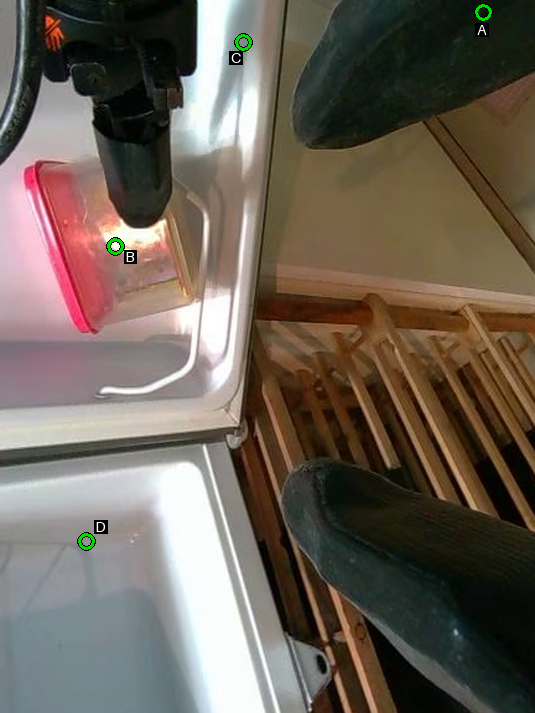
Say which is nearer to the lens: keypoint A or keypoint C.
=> Keypoint A is closest.
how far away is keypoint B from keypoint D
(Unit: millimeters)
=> I'd say 355 mm.
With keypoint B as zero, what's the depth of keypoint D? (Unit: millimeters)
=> It's 245 mm farther away.
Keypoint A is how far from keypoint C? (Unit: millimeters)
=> They're about 232 mm apart.
